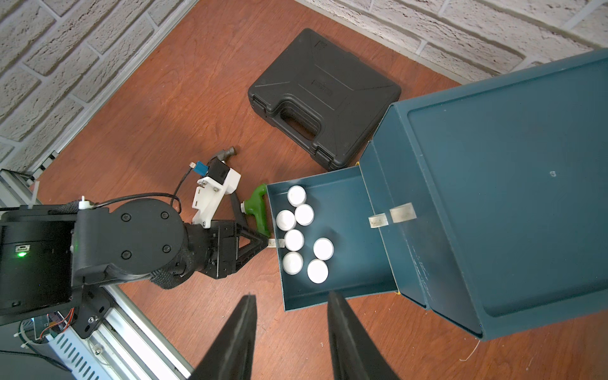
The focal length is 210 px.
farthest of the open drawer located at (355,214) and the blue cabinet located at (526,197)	open drawer
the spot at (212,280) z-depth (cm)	38.4
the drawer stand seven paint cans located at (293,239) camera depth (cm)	35.9
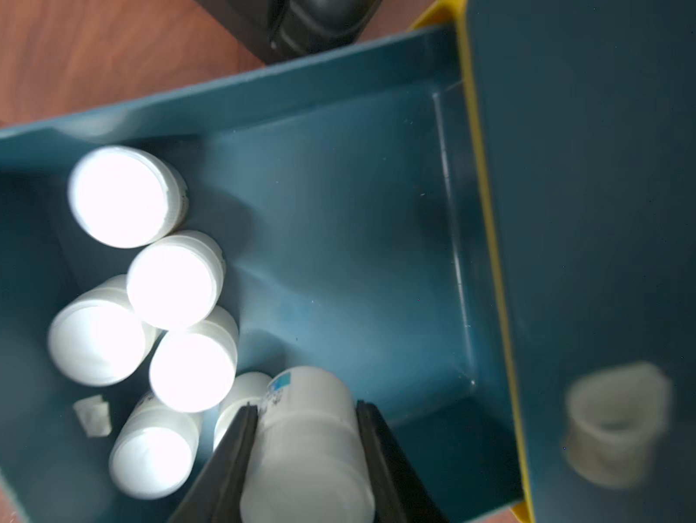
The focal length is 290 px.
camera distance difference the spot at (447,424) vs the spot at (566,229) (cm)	10.7
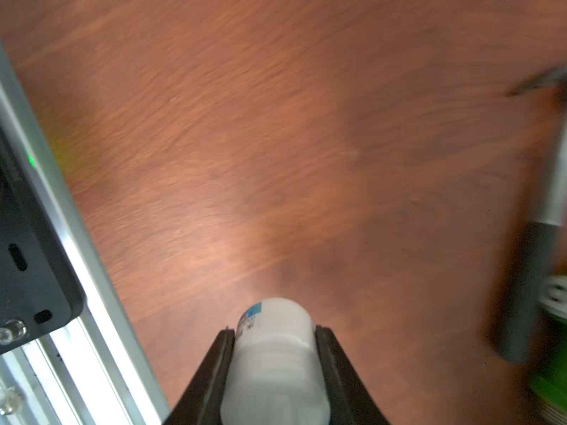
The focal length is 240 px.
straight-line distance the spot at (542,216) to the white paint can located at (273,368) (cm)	17.8
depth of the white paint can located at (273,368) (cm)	6.8
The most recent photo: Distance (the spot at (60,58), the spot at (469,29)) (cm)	22.5
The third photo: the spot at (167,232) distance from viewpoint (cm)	13.9
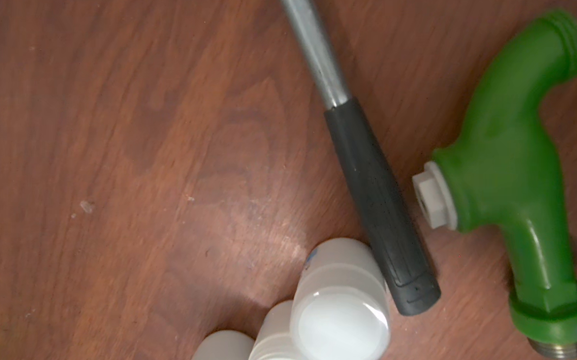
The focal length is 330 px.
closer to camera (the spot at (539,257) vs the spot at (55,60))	spot at (539,257)
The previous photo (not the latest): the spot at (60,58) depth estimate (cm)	12.3
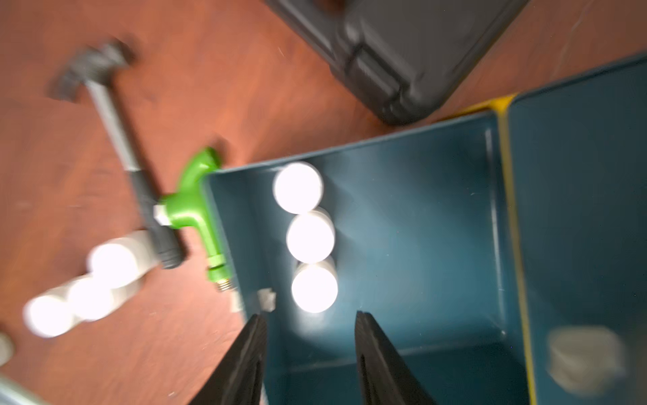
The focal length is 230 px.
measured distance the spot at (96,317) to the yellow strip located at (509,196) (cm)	28.8
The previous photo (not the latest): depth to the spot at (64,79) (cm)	13.5
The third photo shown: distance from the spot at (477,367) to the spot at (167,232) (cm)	21.2
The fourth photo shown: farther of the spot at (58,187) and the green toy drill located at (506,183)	spot at (58,187)
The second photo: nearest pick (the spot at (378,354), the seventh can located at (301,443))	seventh can located at (301,443)
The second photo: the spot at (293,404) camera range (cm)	7.8
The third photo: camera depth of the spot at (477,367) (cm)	15.9
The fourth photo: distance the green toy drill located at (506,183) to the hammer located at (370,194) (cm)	4.4
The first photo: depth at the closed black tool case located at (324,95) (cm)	38.5
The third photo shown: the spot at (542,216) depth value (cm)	14.5
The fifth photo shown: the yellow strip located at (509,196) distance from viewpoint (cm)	11.4
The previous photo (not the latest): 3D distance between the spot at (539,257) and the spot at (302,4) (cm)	10.9
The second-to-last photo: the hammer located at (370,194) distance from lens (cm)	11.2
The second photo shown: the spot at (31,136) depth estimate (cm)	7.0
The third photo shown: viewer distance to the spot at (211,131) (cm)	13.4
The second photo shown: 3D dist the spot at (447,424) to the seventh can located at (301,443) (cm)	14.9
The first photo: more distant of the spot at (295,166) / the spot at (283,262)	spot at (295,166)
